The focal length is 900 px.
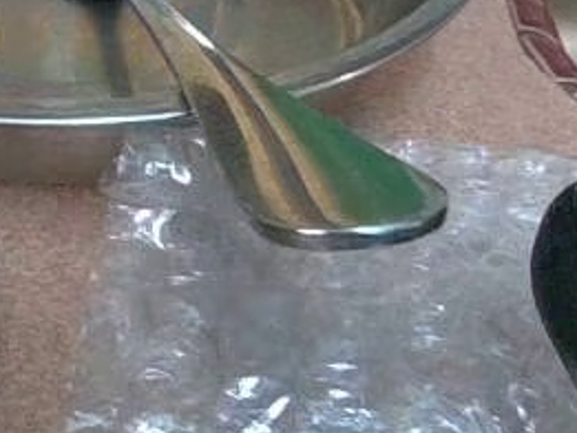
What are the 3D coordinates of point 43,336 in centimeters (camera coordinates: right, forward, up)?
(-3.4, 12.1, -1.7)

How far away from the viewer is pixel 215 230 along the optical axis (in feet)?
0.404

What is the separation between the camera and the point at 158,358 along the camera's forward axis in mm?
107

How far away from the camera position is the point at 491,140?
0.577 ft

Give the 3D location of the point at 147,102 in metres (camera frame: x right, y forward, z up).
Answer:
(-0.020, 0.123, 0.016)

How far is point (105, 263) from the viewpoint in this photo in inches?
4.66

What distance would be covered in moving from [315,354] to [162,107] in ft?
0.130

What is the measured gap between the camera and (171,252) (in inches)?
4.73

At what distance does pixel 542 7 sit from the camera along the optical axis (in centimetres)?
22.6

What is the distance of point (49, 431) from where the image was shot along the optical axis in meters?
0.108

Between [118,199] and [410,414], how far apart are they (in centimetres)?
5.0

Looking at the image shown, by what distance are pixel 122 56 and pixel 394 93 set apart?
5.8 centimetres

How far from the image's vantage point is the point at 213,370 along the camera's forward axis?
0.352 feet

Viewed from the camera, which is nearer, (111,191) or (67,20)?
(111,191)

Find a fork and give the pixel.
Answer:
(166, 51)

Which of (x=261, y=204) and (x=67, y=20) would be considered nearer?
(x=261, y=204)

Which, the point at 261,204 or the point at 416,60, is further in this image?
the point at 416,60

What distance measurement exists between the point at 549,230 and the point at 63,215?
75 millimetres
